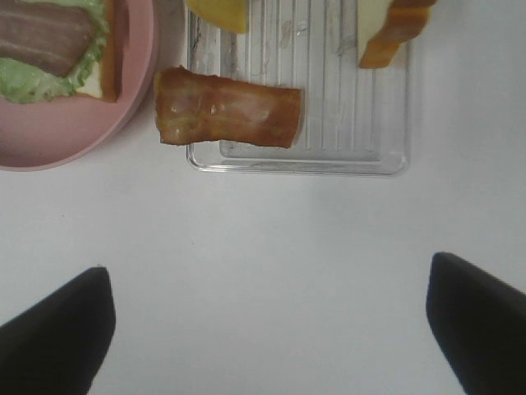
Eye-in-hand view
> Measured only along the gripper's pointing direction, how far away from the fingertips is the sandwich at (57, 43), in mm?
205 mm from the fingertips.
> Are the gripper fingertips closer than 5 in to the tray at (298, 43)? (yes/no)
no
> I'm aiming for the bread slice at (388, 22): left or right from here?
Right.
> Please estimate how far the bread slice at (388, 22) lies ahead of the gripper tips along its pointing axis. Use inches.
Estimated 4 in.
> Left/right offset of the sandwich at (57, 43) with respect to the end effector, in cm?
Around 14 cm left.
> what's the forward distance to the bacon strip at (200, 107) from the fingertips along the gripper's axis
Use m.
Roughly 0.15 m.
